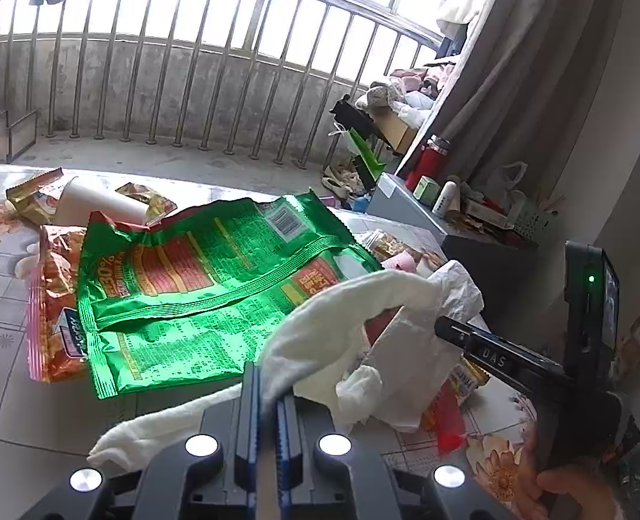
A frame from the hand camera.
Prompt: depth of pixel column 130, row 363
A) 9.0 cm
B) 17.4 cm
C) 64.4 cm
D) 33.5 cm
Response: B

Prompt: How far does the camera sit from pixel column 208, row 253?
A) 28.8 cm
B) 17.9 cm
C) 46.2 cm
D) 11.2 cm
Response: A

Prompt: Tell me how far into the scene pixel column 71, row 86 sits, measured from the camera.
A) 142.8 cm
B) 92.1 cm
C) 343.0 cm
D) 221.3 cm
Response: A

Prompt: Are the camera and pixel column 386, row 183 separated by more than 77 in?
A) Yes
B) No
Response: B

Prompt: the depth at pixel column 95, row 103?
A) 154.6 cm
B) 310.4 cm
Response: A

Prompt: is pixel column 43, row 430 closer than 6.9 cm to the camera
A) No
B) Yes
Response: A

